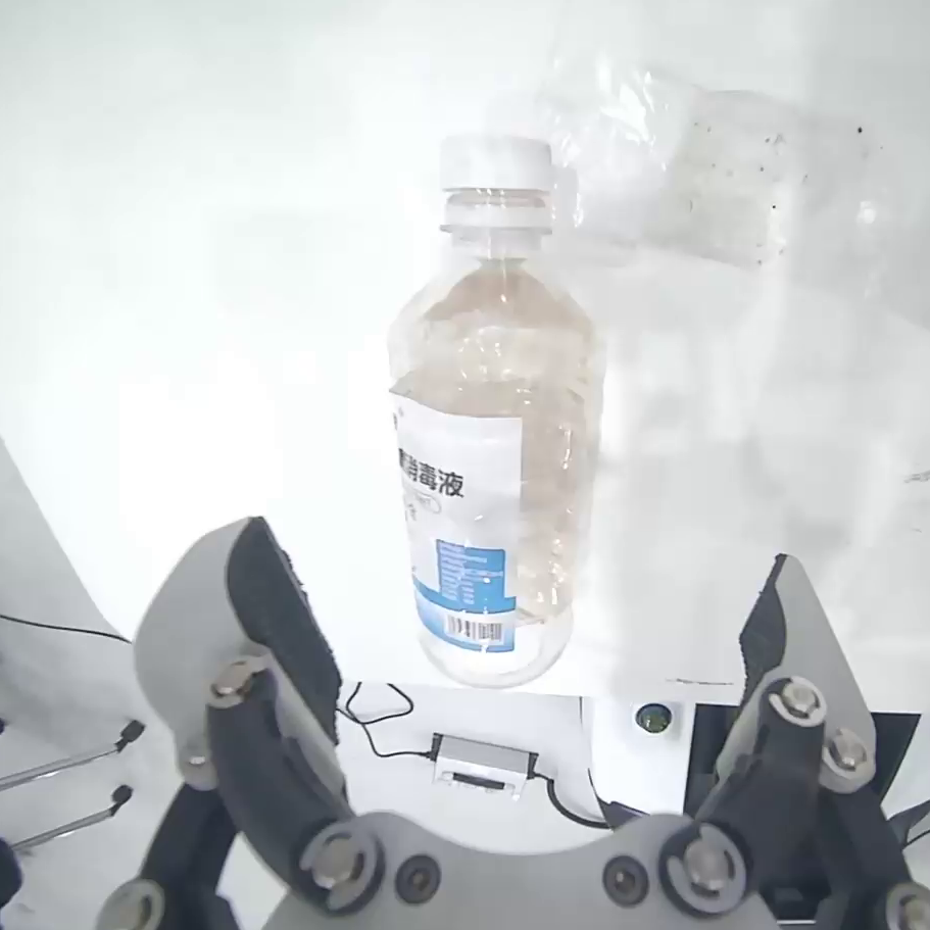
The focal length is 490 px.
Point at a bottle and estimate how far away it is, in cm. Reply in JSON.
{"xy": [496, 375], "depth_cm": 13.9}
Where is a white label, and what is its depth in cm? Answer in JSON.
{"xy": [459, 465], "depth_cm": 14.6}
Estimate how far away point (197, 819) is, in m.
0.077
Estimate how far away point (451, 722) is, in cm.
124.9
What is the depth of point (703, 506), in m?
0.215
